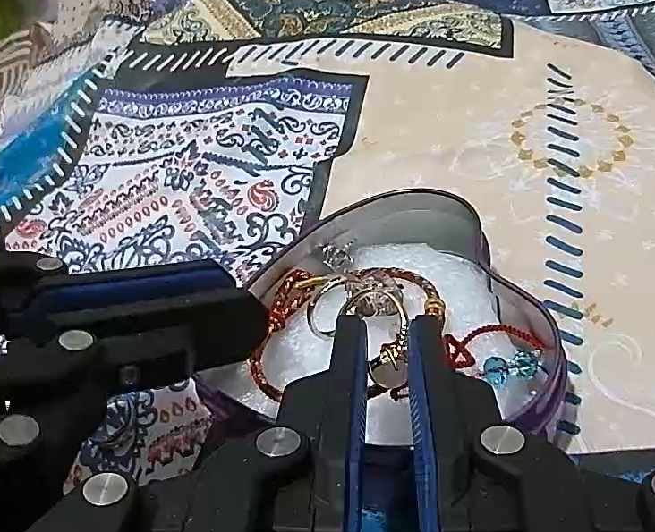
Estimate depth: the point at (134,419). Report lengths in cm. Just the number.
18.5
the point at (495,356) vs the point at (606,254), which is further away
point at (606,254)
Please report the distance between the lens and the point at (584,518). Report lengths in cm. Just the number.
6.3
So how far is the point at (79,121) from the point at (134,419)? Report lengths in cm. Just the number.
20.9
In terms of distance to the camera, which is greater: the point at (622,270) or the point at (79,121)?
point at (79,121)
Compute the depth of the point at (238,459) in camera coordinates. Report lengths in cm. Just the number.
7.8
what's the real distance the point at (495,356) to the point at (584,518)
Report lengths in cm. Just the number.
8.2
